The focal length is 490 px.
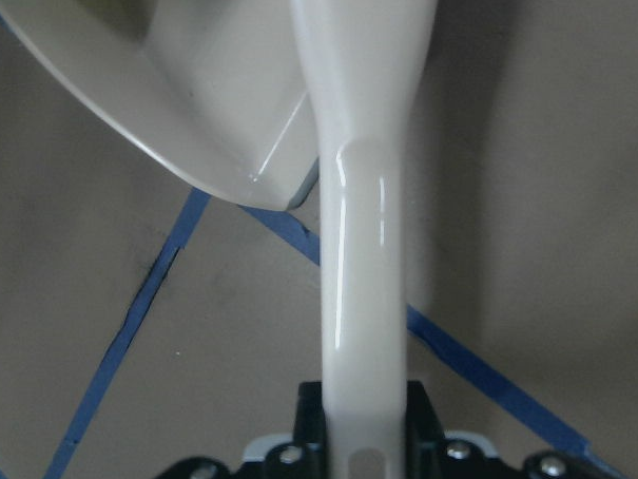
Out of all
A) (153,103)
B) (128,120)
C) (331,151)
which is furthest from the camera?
(153,103)

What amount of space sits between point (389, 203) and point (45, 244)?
20.1 cm

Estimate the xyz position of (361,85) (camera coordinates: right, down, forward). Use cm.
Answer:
(1.1, -4.1, 13.0)

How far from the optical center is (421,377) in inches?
7.32

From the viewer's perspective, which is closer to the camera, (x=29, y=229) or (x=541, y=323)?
(x=541, y=323)

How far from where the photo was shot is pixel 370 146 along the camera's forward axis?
13.1 cm

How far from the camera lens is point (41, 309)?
26.1cm

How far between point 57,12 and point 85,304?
0.135 metres

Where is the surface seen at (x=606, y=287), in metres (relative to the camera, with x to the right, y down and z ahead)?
(0.093, 0.016, 0.158)

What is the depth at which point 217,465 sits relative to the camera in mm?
110

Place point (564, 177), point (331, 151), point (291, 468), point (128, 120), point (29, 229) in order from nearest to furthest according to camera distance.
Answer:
point (291, 468) → point (331, 151) → point (564, 177) → point (128, 120) → point (29, 229)

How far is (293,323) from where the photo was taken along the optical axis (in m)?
0.204

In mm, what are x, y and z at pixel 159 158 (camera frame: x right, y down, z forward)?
(-57, -29, 176)

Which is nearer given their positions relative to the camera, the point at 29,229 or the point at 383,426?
the point at 383,426

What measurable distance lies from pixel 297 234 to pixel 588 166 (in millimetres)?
106

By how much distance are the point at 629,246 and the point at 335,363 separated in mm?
101

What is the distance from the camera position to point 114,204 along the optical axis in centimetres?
23.3

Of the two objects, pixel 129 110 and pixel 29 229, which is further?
pixel 29 229

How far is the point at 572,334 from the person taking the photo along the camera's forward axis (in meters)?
0.164

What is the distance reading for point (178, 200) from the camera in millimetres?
219

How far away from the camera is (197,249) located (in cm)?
21.8

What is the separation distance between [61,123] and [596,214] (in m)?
0.236

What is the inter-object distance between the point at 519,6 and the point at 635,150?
0.059 m
